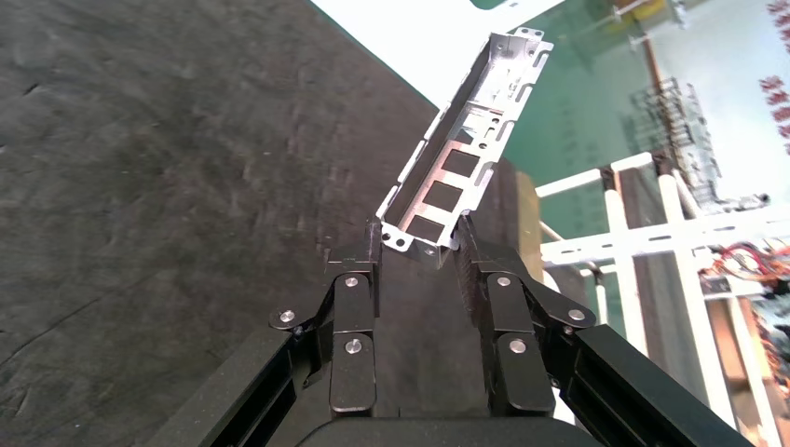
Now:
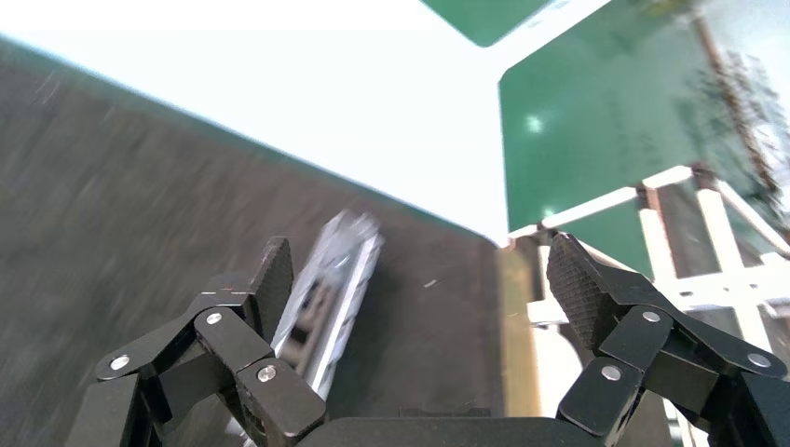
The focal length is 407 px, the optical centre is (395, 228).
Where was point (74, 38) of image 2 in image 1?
out of view
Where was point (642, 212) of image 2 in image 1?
[607, 193]
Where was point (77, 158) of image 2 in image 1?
out of view
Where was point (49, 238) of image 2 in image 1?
[135, 24]
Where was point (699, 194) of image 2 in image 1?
[659, 178]
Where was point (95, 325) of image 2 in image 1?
[181, 126]
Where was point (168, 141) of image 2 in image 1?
out of view
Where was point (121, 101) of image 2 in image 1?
out of view
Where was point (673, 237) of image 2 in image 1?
[632, 216]
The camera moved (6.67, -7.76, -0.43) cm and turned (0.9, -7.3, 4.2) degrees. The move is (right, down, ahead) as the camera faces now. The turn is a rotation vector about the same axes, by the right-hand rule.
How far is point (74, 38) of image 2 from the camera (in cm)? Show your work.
In image 1: out of view, so can't triangulate
Estimated depth ~ 21.5 cm
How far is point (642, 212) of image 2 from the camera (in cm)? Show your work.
In image 1: (607, 193)
Lens distortion: small
Corrected for the turn = (607, 193) rotated by (-0.9, 7.3, -4.2) degrees = (674, 178)
Parallax in y = 178 - 212 = -34 px
Pixels from centre = 178 - 228 = -50 px
Depth = (focal length * move down - pixels from centre * move ahead) / parallax = (407 * (-7.76) - (-50) * (-0.43)) / (-34) = (-3158.32 - 21.5) / (-34) = -3179.82 / (-34) = 93.5 cm
